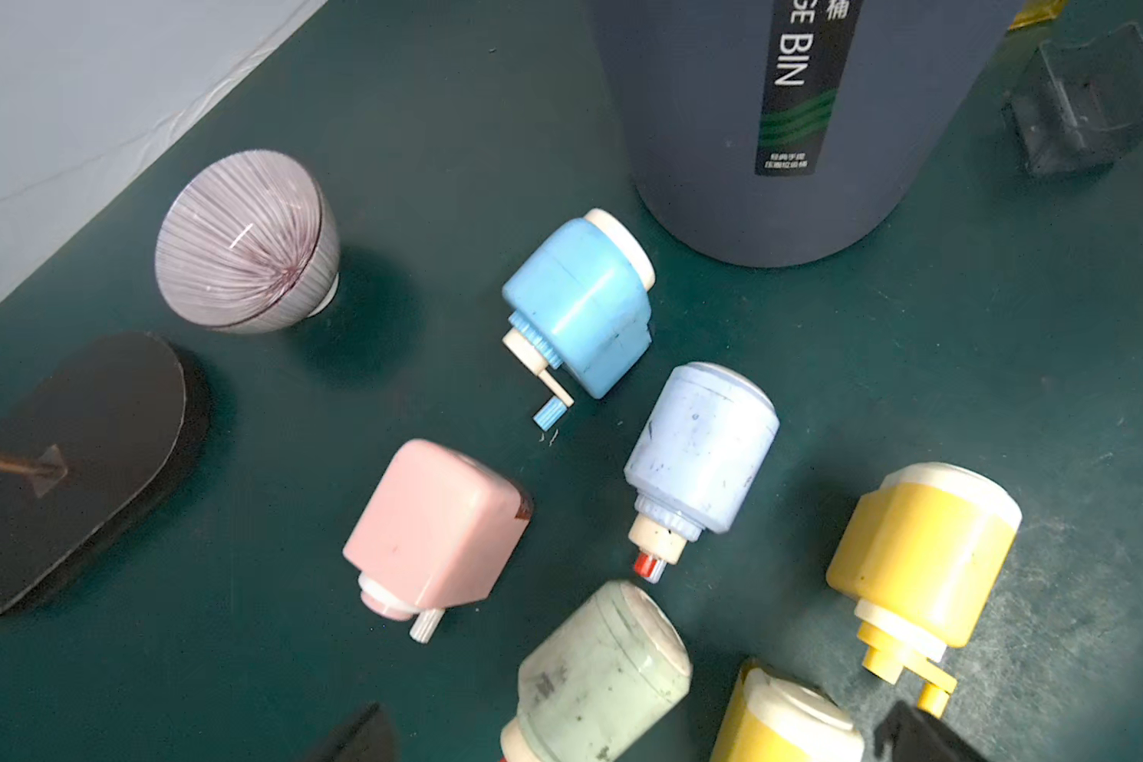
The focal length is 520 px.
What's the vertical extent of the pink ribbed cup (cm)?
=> 5.6
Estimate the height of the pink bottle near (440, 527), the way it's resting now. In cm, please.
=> 7.6
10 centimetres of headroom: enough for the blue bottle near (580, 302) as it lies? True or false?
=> True.
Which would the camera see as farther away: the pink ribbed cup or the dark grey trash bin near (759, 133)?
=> pink ribbed cup
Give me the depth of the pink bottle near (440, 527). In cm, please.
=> 24.1
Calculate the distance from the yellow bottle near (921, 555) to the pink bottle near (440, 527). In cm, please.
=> 20.8
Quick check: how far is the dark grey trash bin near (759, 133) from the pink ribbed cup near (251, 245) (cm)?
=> 34.7
